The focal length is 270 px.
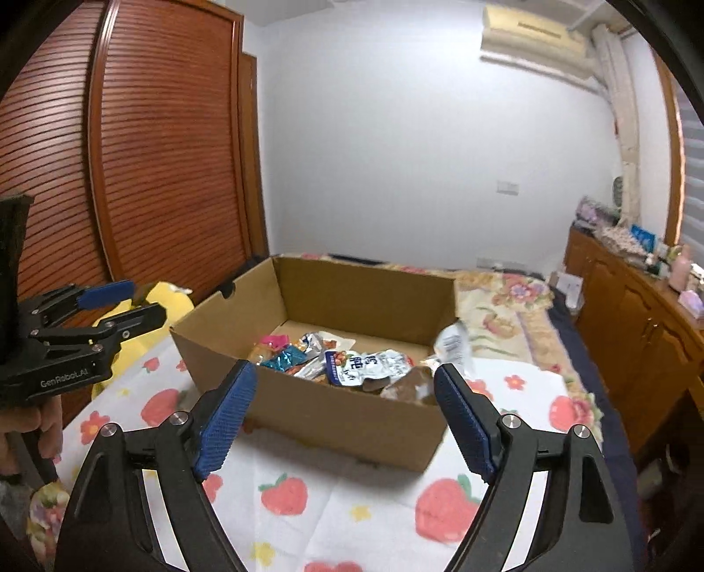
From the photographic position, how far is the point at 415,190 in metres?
1.832

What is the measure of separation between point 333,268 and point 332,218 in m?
1.792

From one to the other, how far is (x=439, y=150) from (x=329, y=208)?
3.179ft

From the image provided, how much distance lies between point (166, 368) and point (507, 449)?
46.9 centimetres

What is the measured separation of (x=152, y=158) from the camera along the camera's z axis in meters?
0.649

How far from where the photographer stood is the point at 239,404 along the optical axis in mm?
95

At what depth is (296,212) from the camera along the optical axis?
219.6cm

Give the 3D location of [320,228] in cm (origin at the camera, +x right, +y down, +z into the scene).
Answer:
(-20.2, -52.5, 220.0)

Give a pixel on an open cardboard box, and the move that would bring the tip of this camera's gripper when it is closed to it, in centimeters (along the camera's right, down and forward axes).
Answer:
(352, 418), offset (0.6, 7.4, 8.8)

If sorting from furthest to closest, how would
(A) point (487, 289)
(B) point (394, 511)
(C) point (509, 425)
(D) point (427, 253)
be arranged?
(D) point (427, 253), (A) point (487, 289), (B) point (394, 511), (C) point (509, 425)

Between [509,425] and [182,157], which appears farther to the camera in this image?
[182,157]

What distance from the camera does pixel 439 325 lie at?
0.398 m

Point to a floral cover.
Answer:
(506, 308)

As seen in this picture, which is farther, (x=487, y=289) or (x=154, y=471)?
(x=487, y=289)

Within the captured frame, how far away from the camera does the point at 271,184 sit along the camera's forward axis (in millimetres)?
2134

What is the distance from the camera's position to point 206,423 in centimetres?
7.3

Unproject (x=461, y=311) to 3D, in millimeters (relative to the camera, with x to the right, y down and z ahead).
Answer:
(457, 77, 987)

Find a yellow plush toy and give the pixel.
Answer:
(163, 299)

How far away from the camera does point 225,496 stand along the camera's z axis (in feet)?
0.661

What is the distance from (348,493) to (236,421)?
20.3 centimetres
